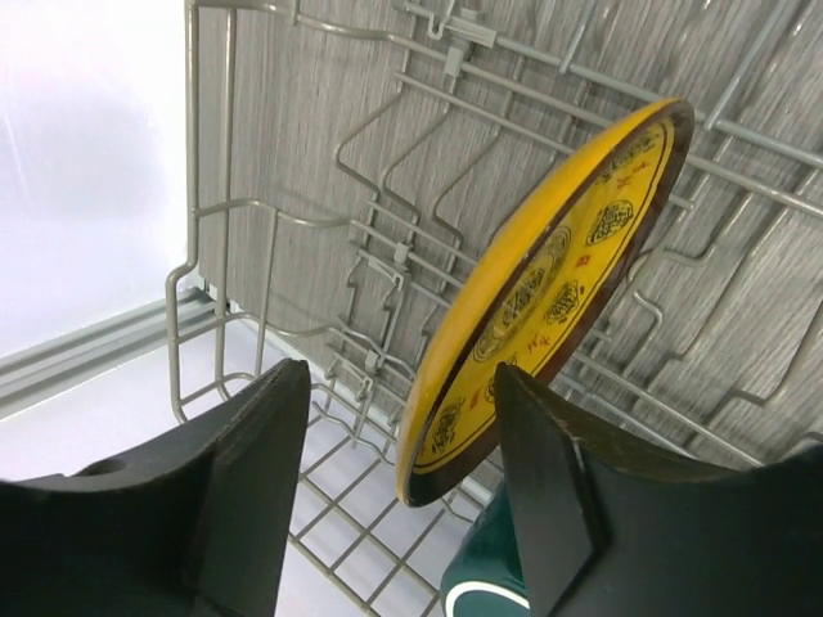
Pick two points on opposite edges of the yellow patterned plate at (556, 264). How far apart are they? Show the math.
Physical size: about 12.2 cm
Edge pixels: (398, 493), (668, 99)
Apparent size = sqrt((668 - 398)^2 + (493 - 99)^2) = 478 px
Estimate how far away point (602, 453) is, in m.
0.08
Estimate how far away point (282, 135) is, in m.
0.31
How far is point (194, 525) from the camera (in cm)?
6.8
